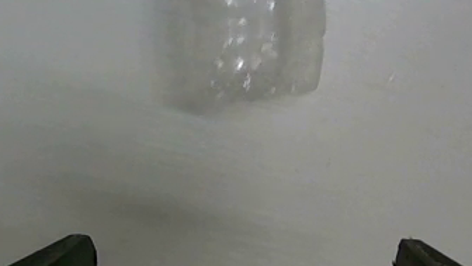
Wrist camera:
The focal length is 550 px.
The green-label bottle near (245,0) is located 15 cm from the end effector's fingertips.
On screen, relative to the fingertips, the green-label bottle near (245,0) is higher.
